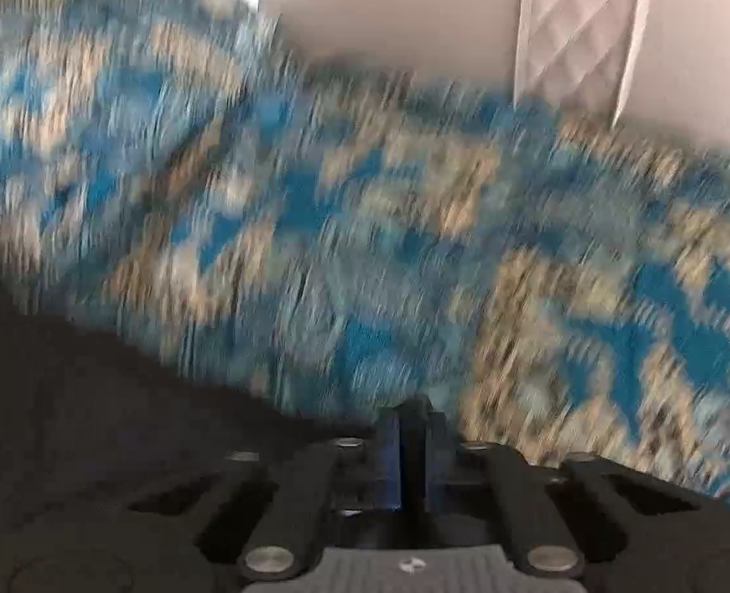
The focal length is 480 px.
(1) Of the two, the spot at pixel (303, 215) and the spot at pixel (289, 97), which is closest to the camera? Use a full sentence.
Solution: From the camera's viewpoint, the closer of the spot at pixel (303, 215) and the spot at pixel (289, 97) is the spot at pixel (303, 215).
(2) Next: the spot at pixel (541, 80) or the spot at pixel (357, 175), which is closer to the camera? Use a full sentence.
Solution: Between the spot at pixel (541, 80) and the spot at pixel (357, 175), the lens is nearest to the spot at pixel (357, 175).
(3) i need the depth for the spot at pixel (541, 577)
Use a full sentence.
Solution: The camera is separated from the spot at pixel (541, 577) by 51 mm.
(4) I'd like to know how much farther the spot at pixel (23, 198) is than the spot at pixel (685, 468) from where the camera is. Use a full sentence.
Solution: The camera's distance to the spot at pixel (23, 198) is greater than its distance to the spot at pixel (685, 468) by 143 mm.
